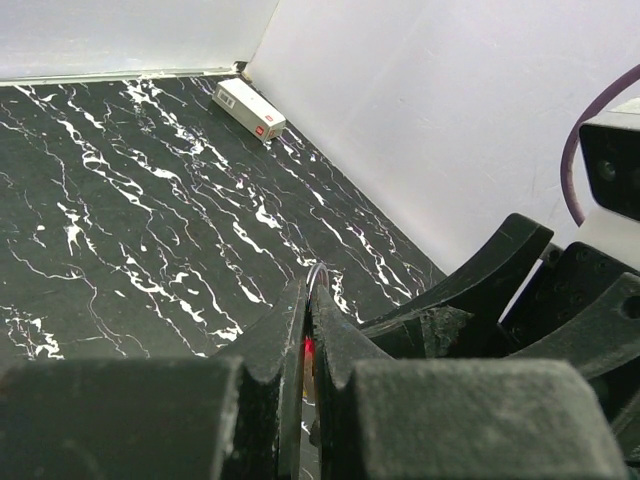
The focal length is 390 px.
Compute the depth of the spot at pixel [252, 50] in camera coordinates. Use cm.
About 77.6 cm
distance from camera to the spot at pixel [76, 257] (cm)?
About 35.7 cm
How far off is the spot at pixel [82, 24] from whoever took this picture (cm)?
About 48.7 cm
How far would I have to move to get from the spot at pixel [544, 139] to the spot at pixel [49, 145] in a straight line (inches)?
About 25.2 in
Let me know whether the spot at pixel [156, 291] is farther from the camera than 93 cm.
No
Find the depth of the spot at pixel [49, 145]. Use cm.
About 41.8 cm
